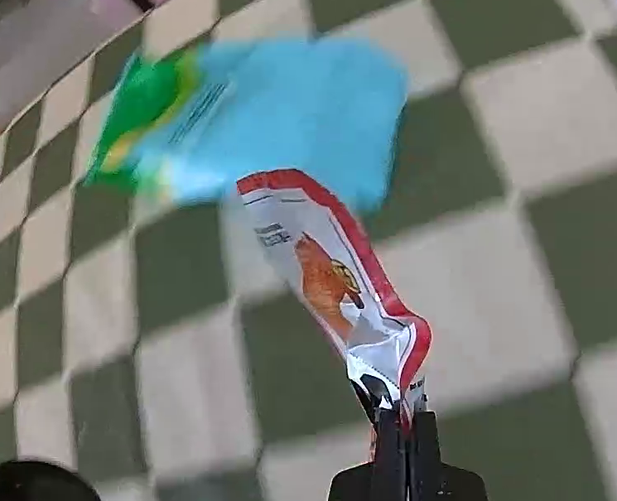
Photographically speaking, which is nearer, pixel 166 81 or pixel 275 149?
pixel 275 149

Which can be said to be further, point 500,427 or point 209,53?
point 209,53

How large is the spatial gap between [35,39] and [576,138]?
3.33m

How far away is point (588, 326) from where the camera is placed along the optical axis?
0.605 feet

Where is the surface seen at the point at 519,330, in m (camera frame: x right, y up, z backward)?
(0.087, -0.033, -0.197)

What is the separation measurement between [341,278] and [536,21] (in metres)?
0.22

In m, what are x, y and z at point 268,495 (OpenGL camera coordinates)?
(-0.022, -0.115, -0.223)

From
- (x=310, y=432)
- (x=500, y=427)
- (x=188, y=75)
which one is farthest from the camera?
(x=188, y=75)

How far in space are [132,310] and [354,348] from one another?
0.22 meters

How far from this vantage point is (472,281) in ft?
0.70

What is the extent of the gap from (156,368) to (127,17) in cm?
123.4

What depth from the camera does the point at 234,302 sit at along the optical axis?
270mm

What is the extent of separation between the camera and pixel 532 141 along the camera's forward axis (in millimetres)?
225

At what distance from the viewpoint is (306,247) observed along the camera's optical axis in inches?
4.98

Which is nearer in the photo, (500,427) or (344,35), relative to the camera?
(500,427)

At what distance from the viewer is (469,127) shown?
0.24 meters

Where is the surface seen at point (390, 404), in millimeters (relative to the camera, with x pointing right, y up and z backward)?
(18, -35, -112)

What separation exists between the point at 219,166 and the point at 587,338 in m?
0.19

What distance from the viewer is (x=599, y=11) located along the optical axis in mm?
235

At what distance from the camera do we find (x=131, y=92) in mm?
295

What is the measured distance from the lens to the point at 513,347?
0.20m

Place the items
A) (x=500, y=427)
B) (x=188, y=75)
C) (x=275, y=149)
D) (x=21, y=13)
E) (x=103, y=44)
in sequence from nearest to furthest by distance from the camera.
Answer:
1. (x=500, y=427)
2. (x=275, y=149)
3. (x=188, y=75)
4. (x=103, y=44)
5. (x=21, y=13)
